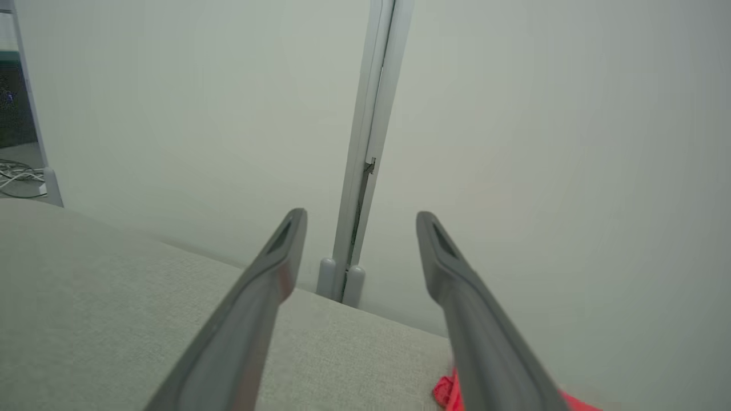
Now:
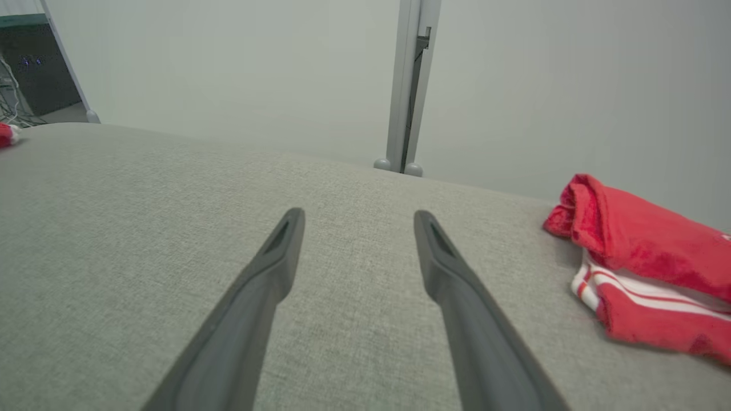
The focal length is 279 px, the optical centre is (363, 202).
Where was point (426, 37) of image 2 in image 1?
[371, 165]
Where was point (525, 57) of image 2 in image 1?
[453, 194]
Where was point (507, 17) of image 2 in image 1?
[438, 162]
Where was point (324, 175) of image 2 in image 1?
hidden
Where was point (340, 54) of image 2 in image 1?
[297, 166]
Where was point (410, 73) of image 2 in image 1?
[357, 191]
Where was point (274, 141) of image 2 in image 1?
[227, 226]
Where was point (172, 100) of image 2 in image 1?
[132, 174]
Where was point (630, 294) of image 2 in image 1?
out of view
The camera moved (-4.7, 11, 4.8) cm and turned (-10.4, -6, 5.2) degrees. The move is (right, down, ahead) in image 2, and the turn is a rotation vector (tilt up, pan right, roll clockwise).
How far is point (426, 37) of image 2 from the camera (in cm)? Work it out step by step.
In image 1: (371, 165)
Lens distortion: small
With the camera's turn undone = (371, 165) rotated by (10.4, 6, -5.2) degrees = (395, 109)
Shift in y = 109 - 37 = 72 px
Pixels from centre = 109 - 202 = -93 px
Depth = (focal length * move down - pixels from centre * move ahead) / shift = (279 * 11 - (-93) * 4.8) / 72 = (3069 - (-446.4)) / 72 = 3515.4 / 72 = 48.8 cm
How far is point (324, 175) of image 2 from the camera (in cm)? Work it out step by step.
In image 1: hidden, so can't triangulate
Depth by eye ~ 30.9 cm
